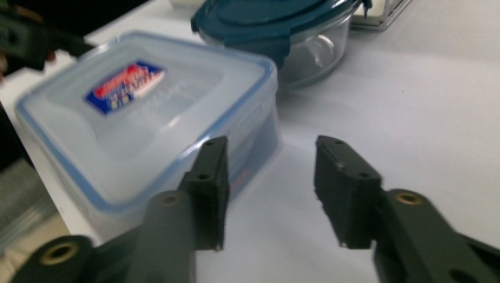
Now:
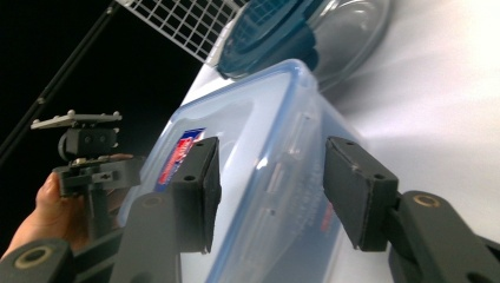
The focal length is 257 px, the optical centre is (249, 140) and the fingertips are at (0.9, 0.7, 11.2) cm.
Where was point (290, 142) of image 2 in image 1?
[243, 121]
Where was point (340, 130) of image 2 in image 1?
[272, 128]
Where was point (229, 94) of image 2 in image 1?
[199, 53]
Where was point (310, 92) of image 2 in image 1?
[272, 92]
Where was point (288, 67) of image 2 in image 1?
[264, 65]
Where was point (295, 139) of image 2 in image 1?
[247, 121]
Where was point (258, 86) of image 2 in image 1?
[232, 63]
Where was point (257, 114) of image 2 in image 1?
[224, 87]
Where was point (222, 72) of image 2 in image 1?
[195, 24]
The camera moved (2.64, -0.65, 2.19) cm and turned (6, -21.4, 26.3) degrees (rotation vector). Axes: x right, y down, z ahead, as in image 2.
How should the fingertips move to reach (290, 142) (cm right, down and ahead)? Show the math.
In image 1: (243, 121)
Lens distortion: small
With the camera's turn undone = (243, 121) rotated by (-6, 21.4, -26.3) degrees = (337, 129)
Shift in x = 337 - 290 = 47 px
Pixels from centre = 337 - 249 = 88 px
Depth = (focal length × move right - pixels from centre × move ahead) / shift = (257 × 2.64 - 88 × 2.19) / 47 = (678.48 - 192.72) / 47 = 485.76 / 47 = 10.3 cm
Right of the camera = (x - centre x) × depth / focal length = (290 - 249) × 10.3 / 257 = 1.6 cm
Down from the camera = (y - centre y) × depth / focal length = (142 - 140) × 10.3 / 257 = 0.1 cm
From the fingertips = (right, down, depth) - fingertips = (1.6, 0.1, 10.3) - (0.9, 0.7, 11.2) = (0.7, -0.6, -0.9) cm
Is that point where the fingertips would close? yes
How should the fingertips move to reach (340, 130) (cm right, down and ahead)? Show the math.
In image 1: (272, 128)
Lens distortion: small
With the camera's turn undone = (272, 128) rotated by (-6, 21.4, -26.3) degrees = (371, 121)
Shift in x = 371 - 340 = 31 px
Pixels from centre = 371 - 249 = 122 px
Depth = (focal length × move right - pixels from centre × move ahead) / shift = (257 × 2.64 - 122 × 2.19) / 31 = (678.48 - 267.18) / 31 = 411.3 / 31 = 13.3 cm
Right of the camera = (x - centre x) × depth / focal length = (340 - 249) × 13.3 / 257 = 4.7 cm
Down from the camera = (y - centre y) × depth / focal length = (130 - 140) × 13.3 / 257 = -0.5 cm
From the fingertips = (right, down, depth) - fingertips = (4.7, -0.5, 13.3) - (0.9, 0.7, 11.2) = (3.8, -1.2, 2.1) cm
Is that point where the fingertips would close? no
